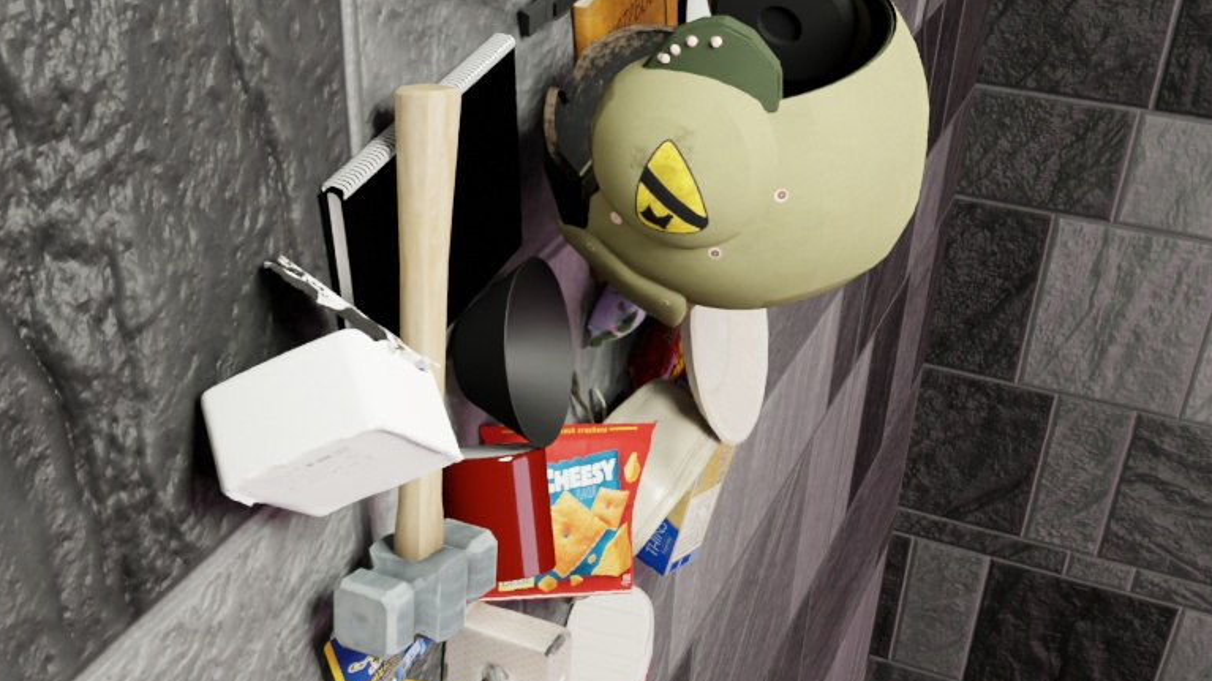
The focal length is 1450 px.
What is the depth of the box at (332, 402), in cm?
73.3
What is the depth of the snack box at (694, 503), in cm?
137.6
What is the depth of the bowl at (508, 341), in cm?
95.1
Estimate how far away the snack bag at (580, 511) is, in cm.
107.5
